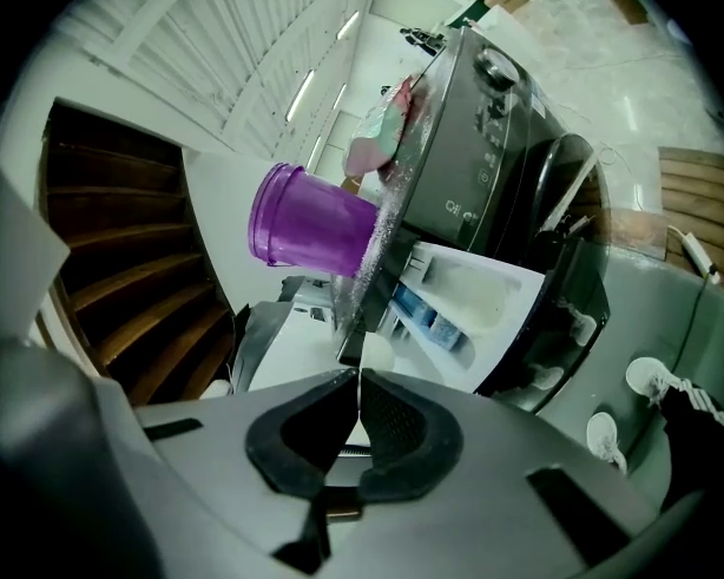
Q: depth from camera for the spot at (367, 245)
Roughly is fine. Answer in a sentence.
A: The distance between the camera and the spot at (367, 245) comes out to 249 millimeters.
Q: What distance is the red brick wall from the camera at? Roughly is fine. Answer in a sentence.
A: I can't find the red brick wall in this picture.
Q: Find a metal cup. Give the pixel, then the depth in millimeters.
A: I can't find the metal cup in this picture.
